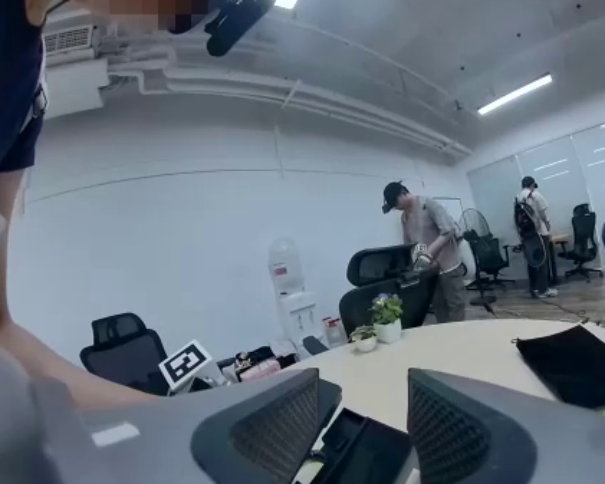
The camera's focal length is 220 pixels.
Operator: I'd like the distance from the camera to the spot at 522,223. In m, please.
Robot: Roughly 1.9 m
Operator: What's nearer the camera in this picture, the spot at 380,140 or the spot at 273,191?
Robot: The spot at 273,191
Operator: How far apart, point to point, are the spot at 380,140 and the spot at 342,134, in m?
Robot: Roughly 0.7 m
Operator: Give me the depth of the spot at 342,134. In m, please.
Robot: Roughly 2.8 m
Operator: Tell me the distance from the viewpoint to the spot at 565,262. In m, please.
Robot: Roughly 1.8 m
